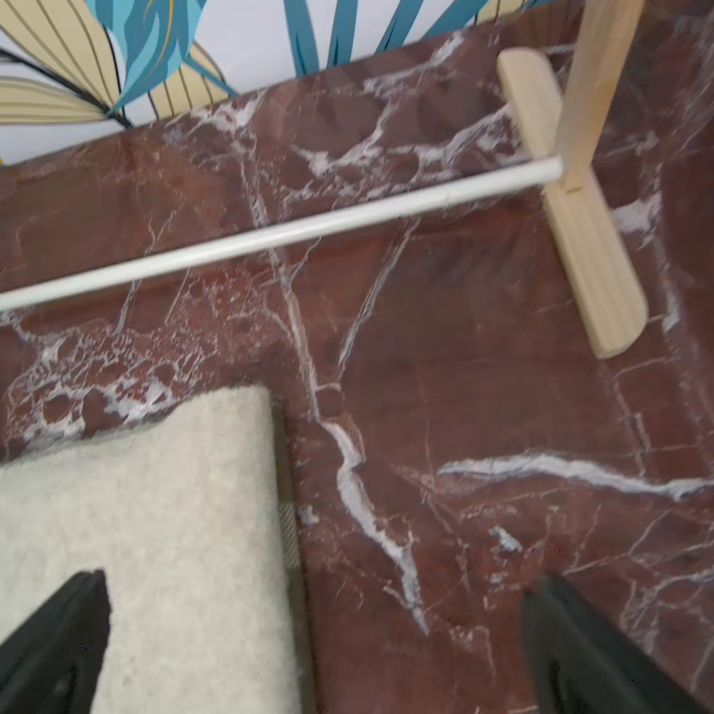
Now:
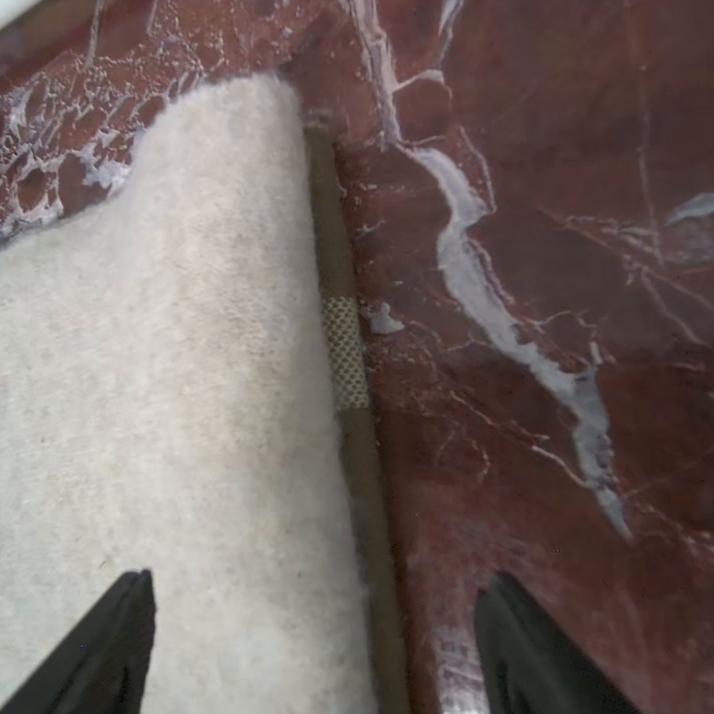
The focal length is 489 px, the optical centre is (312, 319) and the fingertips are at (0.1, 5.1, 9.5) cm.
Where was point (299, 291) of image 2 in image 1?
[270, 500]
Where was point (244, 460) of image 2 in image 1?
[239, 597]
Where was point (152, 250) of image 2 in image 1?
[187, 474]
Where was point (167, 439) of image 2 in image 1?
[188, 588]
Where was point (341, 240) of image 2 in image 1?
[286, 468]
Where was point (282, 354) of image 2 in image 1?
[262, 535]
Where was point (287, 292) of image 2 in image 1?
[264, 501]
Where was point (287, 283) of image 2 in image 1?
[265, 496]
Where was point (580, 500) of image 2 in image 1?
[405, 615]
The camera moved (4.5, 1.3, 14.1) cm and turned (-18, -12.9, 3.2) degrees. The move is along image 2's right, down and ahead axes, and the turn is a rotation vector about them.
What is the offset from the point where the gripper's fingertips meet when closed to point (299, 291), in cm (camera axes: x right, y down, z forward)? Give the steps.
Same point in image 1: (270, 500)
Lens distortion: small
Corrected for the turn = (270, 500) rotated by (18, 12.9, -3.2) degrees = (386, 338)
Shift in x = 386 - 299 = 87 px
Pixels from centre = 386 - 312 = 74 px
Depth = (focal length × move right - pixels from centre × move ahead) / shift = (489 × 4.5 - 74 × 14.1) / 87 = (2200.5 - 1043.4) / 87 = 1157.1 / 87 = 13.3 cm
Right of the camera = (x - centre x) × depth / focal length = (299 - 312) × 13.3 / 489 = -0.4 cm
Down from the camera = (y - centre y) × depth / focal length = (291 - 319) × 13.3 / 489 = -0.8 cm
Offset = (right, down, depth) - fingertips = (-0.4, -0.8, 13.3) - (0.1, 5.1, 9.5) = (-0.5, -5.9, 3.8) cm
Between the fingers? no
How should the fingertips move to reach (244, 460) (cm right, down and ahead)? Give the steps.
Same point in image 1: (239, 597)
Lens distortion: small
Corrected for the turn = (239, 597) rotated by (18, 12.9, -3.2) degrees = (362, 419)
Shift in x = 362 - 244 = 118 px
Pixels from centre = 362 - 312 = 50 px
Depth = (focal length × move right - pixels from centre × move ahead) / shift = (489 × 4.5 - 50 × 14.1) / 118 = (2200.5 - 705) / 118 = 1495.5 / 118 = 12.7 cm
Right of the camera ≈ -1.8 cm
Down from the camera ≈ 3.4 cm
Offset = (right, down, depth) - fingertips = (-1.8, 3.4, 12.7) - (0.1, 5.1, 9.5) = (-1.9, -1.7, 3.2) cm
Between the fingers? no
